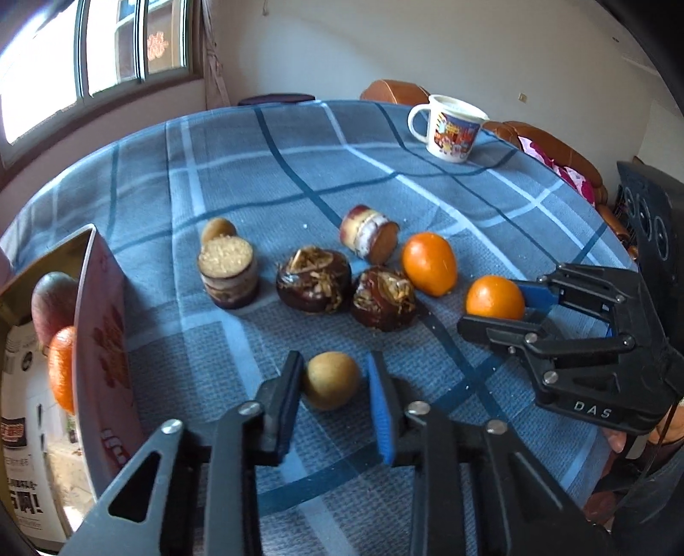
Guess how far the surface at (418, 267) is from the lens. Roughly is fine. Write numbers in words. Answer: one hundred fifty-one millimetres
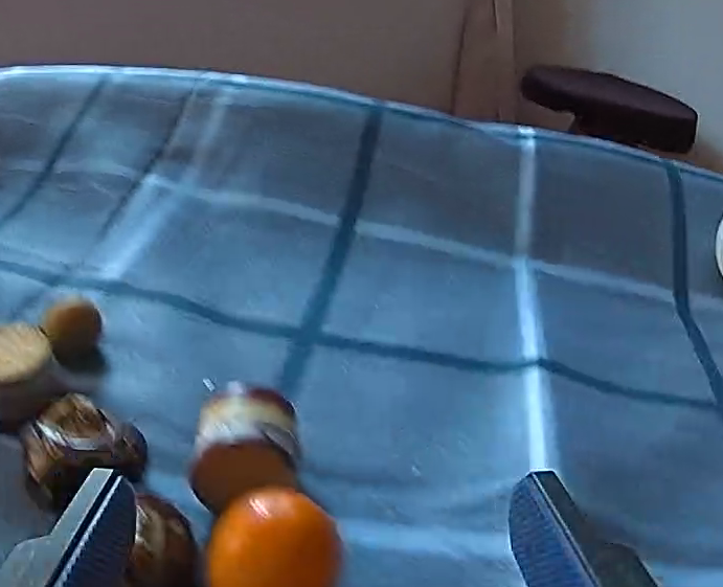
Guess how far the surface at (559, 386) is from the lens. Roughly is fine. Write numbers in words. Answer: two hundred sixty-six millimetres
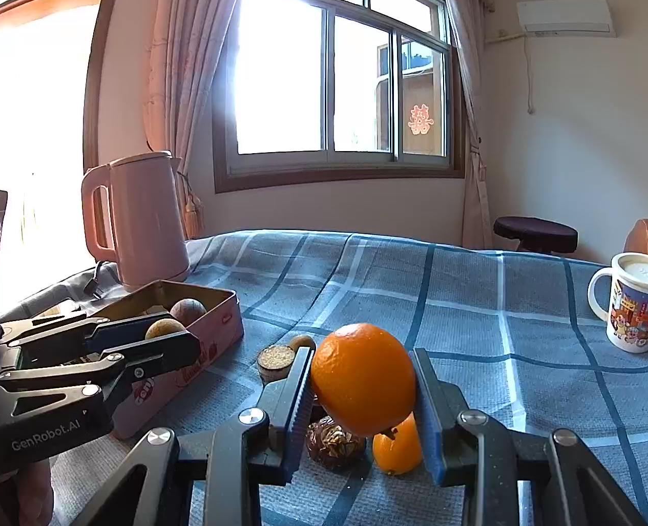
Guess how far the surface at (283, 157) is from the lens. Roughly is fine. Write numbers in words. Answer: one thousand four hundred thirty-eight millimetres
